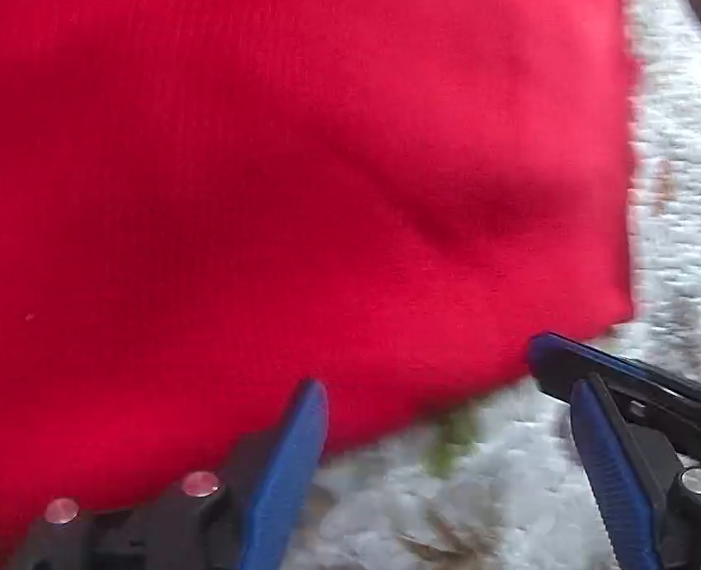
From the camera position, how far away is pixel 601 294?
0.899 ft

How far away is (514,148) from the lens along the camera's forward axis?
0.191m

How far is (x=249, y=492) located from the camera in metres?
0.080

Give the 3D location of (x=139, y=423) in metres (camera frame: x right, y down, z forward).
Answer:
(-0.054, 0.035, 0.116)

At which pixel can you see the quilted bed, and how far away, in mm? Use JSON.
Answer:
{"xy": [417, 549], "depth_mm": 209}

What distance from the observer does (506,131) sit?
18.8 centimetres

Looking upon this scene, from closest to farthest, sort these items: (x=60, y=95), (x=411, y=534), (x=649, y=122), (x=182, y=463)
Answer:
(x=60, y=95), (x=182, y=463), (x=411, y=534), (x=649, y=122)

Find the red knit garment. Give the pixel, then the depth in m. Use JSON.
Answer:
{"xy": [252, 87], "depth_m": 0.116}

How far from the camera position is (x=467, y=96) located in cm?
16.9

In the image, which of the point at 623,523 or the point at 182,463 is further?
the point at 182,463

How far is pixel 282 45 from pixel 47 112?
0.200ft

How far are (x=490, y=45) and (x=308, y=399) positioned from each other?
0.149 m

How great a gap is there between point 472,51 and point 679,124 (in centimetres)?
45.6

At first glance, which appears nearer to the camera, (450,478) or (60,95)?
(60,95)

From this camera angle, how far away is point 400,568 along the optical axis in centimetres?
20.1

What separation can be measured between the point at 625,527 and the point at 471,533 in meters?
0.186

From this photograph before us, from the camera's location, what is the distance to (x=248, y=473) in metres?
0.085

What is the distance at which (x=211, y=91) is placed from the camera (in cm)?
11.0

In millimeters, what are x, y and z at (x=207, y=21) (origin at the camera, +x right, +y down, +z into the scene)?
(-36, -60, 105)
